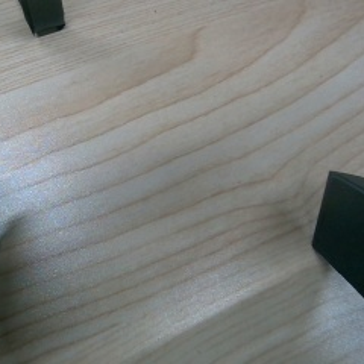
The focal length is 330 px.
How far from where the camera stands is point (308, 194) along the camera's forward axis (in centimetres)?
8.4

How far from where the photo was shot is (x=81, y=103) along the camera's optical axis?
84 millimetres

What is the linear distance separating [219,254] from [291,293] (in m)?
0.017

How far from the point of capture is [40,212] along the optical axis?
70 mm

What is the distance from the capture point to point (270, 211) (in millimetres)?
80

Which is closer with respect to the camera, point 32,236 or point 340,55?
point 32,236

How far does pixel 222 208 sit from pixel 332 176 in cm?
2.3

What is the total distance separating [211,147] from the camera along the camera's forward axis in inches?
3.33

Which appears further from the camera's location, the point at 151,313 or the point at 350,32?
the point at 350,32

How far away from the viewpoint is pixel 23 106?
81 mm

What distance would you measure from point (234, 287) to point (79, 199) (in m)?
0.039

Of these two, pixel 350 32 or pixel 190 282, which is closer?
pixel 190 282

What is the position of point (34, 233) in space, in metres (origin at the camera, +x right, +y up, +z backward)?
(-0.033, -0.011, -0.069)

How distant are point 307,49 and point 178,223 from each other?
0.068 metres

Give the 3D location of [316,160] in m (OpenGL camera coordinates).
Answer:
(0.033, 0.005, -0.088)

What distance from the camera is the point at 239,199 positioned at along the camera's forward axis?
0.080 metres

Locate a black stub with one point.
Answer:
[41,16]

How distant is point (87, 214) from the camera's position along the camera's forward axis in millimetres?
72
